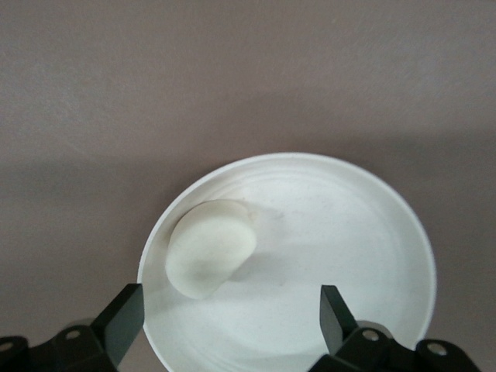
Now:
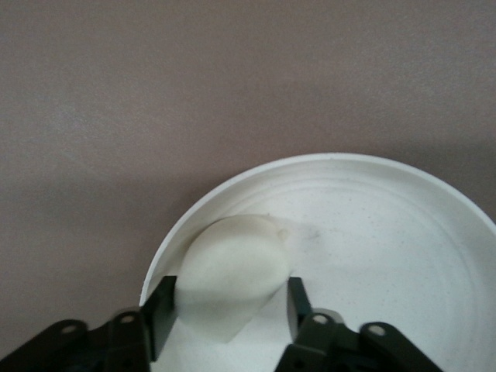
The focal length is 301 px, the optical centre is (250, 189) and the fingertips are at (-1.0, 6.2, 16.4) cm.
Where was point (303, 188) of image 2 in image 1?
[271, 178]
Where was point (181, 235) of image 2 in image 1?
[172, 215]
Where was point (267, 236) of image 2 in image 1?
[240, 217]
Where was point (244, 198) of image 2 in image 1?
[224, 185]
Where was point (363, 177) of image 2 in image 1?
[318, 171]
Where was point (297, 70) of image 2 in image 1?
[269, 82]
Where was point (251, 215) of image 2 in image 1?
[229, 200]
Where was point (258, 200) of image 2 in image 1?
[235, 187]
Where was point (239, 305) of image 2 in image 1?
[217, 269]
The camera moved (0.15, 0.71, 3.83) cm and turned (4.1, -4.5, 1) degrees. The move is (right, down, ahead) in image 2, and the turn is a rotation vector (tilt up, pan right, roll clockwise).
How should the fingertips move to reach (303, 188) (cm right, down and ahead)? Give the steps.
In image 1: (271, 178)
Lens distortion: small
With the camera's turn undone = (271, 178) rotated by (-4.1, 4.5, -1) degrees = (295, 199)
Disparity in y = 199 - 188 = 11 px
Pixels from centre = 199 - 189 = 10 px
Depth = (focal length * move down - pixels from centre * move ahead) / disparity = (301 * 0.71 - 10 * 3.83) / 11 = (213.71 - 38.3) / 11 = 175.41 / 11 = 15.9 cm
Right of the camera = (x - centre x) * depth / focal length = (303 - 250) * 15.9 / 301 = 2.8 cm
Down from the camera = (y - centre y) * depth / focal length = (188 - 189) * 15.9 / 301 = -0.1 cm
Offset = (right, down, depth) - fingertips = (2.8, -0.1, 15.9) - (-1.0, 6.2, 16.4) = (3.8, -6.3, -0.5) cm
Between the fingers? no
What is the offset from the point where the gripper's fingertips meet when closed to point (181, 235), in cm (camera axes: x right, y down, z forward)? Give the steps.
In image 1: (172, 215)
Lens distortion: small
With the camera's turn undone = (172, 215) rotated by (-4.1, 4.5, -1) degrees = (197, 237)
Disparity in x = 197 - 181 = 16 px
Pixels from centre = 197 - 250 = -53 px
Depth = (focal length * move right - pixels from centre * move ahead) / disparity = (301 * 0.15 - (-53) * 3.83) / 16 = (45.15 - (-202.99)) / 16 = 248.14 / 16 = 15.5 cm
Right of the camera = (x - centre x) * depth / focal length = (181 - 250) * 15.5 / 301 = -3.6 cm
Down from the camera = (y - centre y) * depth / focal length = (235 - 189) * 15.5 / 301 = 2.4 cm
Offset = (right, down, depth) - fingertips = (-3.6, 2.4, 15.5) - (-1.0, 6.2, 16.4) = (-2.6, -3.8, -0.9) cm
Between the fingers? no
